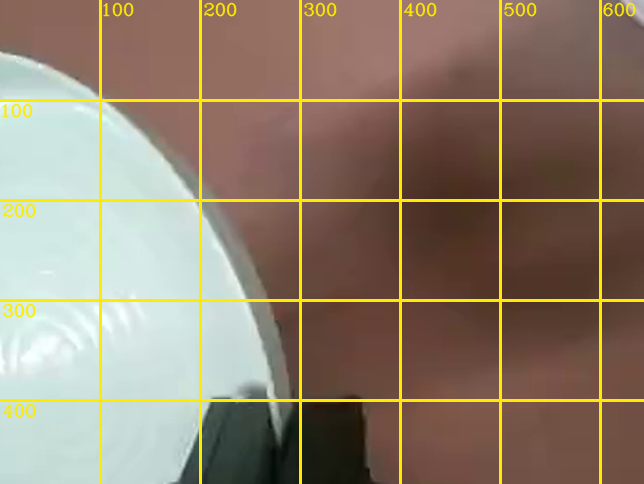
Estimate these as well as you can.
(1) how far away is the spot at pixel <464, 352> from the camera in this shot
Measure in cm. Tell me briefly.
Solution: Estimated at 51.6 centimetres.
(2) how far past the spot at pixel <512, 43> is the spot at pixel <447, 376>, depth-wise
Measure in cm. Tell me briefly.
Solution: 7.5 centimetres more distance.
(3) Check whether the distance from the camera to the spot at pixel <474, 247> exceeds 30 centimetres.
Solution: Yes.
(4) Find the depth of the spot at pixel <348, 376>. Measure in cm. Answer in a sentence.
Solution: I'd estimate 55.6 centimetres.
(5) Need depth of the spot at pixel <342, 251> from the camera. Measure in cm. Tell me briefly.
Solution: Looks like 53.2 centimetres.
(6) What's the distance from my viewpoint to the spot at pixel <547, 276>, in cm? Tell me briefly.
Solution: About 47.9 centimetres from the camera.
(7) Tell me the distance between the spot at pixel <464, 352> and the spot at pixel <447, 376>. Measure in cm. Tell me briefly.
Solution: Close to 2.4 centimetres.
